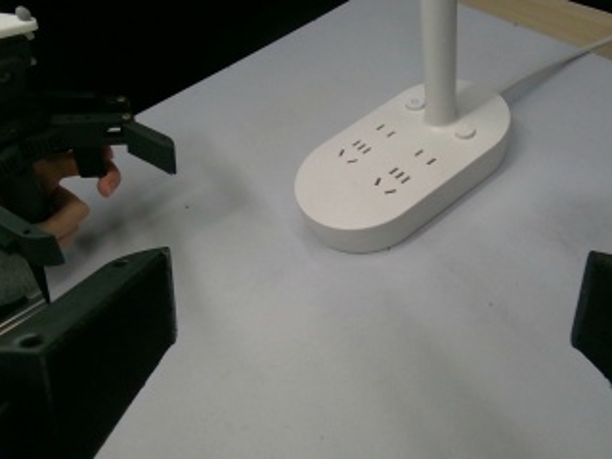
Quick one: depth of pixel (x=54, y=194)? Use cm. 32.9 cm.
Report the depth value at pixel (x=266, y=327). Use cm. 28.3 cm.
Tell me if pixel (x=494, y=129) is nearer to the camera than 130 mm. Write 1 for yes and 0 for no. 0
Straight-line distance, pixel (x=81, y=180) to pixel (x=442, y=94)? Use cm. 36.7 cm.
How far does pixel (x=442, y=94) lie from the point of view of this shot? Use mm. 287 mm.
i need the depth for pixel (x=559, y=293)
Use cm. 24.0 cm.
